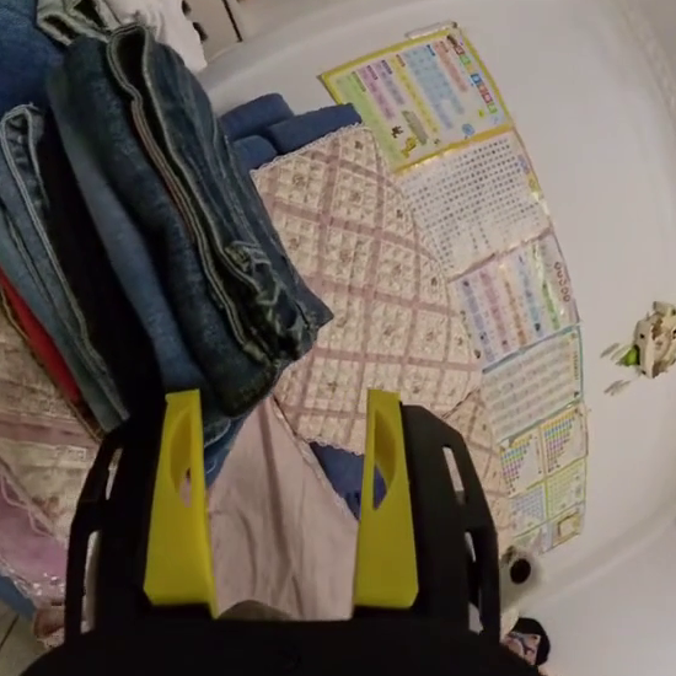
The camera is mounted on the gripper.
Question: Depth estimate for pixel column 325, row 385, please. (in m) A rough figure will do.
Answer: ~2.0 metres

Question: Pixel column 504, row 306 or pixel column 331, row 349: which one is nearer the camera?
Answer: pixel column 331, row 349

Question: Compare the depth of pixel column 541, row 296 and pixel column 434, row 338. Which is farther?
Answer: pixel column 541, row 296

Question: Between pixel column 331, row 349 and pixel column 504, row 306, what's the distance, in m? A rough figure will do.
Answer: ~2.1 metres

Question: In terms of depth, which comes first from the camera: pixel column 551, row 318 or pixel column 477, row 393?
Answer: pixel column 477, row 393

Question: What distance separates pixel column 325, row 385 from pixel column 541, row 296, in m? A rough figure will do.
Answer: ~2.6 metres

